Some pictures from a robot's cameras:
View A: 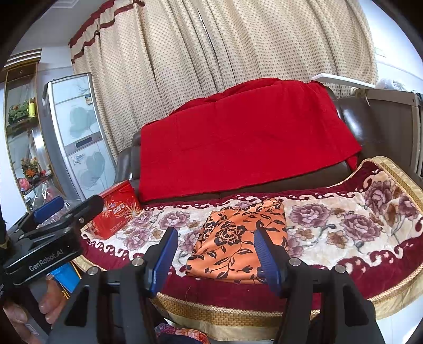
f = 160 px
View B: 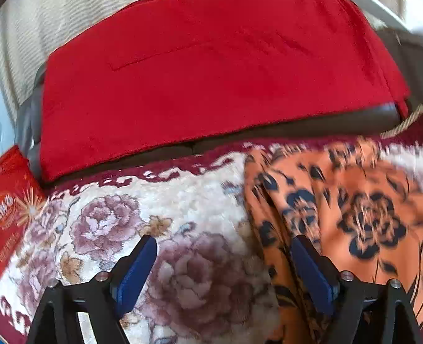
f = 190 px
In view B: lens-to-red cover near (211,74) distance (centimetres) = 39
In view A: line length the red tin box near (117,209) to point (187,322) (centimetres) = 66
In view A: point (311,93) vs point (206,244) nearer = point (206,244)
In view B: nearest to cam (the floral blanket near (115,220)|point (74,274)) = point (74,274)
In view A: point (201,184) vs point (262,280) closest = point (262,280)
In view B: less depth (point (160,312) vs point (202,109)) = point (160,312)
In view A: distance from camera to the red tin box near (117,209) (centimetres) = 74
